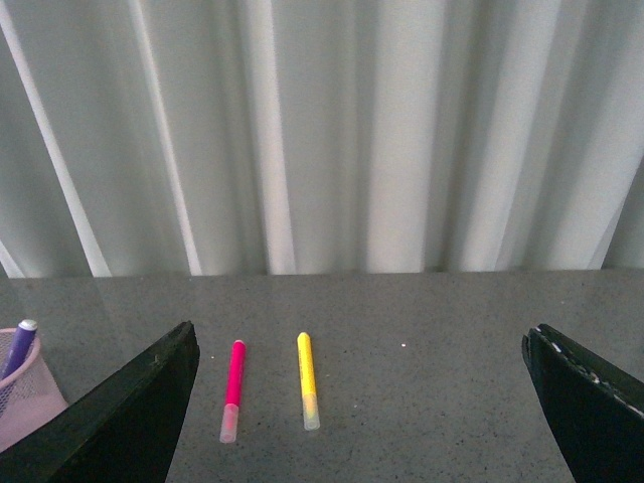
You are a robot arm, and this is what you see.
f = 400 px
(1) Compare the depth of point 282,147 and point 120,285; which is closer to the camera? Reply in plain English.
Solution: Point 282,147 is closer.
(2) what is distance of point 101,235 to the camera
Give it in mm. Reply in plain English.
Solution: The depth is 621 millimeters.
(3) What's the depth of point 84,204 in this frame (mm)? Reply in plain English.
Solution: I'd say 584 millimeters.
